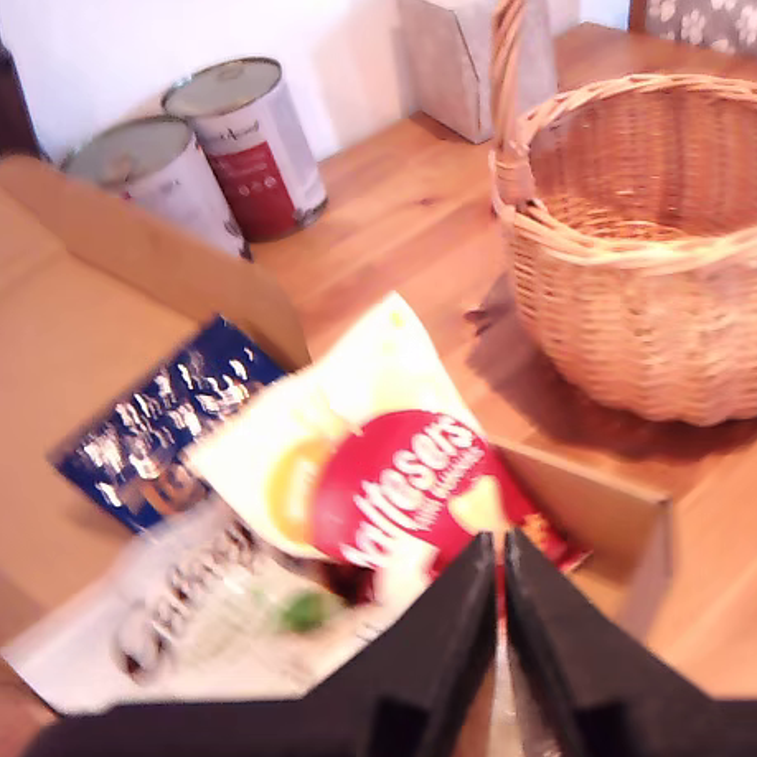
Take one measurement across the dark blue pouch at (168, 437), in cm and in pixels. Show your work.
True size ≈ 10.7 cm
Endpoints: (92, 502), (268, 355)
Apparent size = √((268 − 92)² + (502 − 355)²) = 229 px
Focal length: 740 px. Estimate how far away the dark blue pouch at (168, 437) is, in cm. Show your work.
Distance = focal length × true size / apparent size = 740 × 10.7 / 229 = 34.6 cm
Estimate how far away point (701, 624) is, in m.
0.341
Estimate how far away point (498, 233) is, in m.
0.589
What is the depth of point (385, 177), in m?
0.688
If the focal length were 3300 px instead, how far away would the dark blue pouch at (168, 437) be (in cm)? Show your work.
Distance = focal length × true size / apparent size = 3300 × 10.7 / 229 = 154.2 cm
